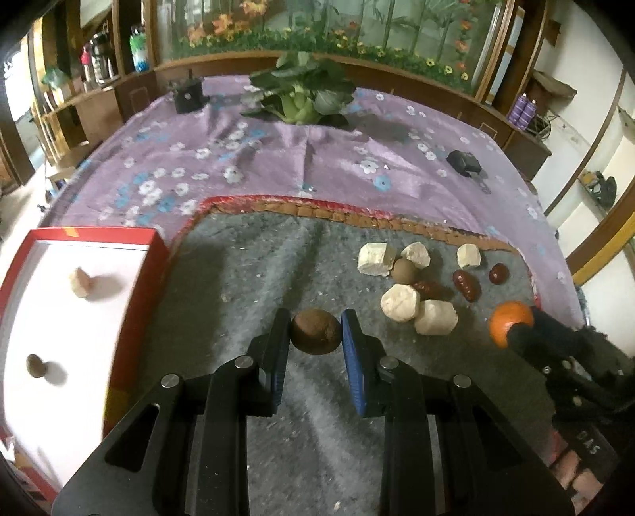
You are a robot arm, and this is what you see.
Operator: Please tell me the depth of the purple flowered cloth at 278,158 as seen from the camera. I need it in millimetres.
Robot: Roughly 279 mm.
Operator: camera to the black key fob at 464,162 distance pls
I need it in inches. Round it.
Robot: 12 in, roughly.
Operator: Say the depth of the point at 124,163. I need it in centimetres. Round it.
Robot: About 26 cm from the camera.
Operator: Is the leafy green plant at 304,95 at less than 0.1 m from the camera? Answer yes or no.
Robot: No.
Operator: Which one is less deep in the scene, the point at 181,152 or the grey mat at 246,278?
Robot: The grey mat at 246,278 is closest.
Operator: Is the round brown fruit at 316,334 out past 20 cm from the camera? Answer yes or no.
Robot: No.
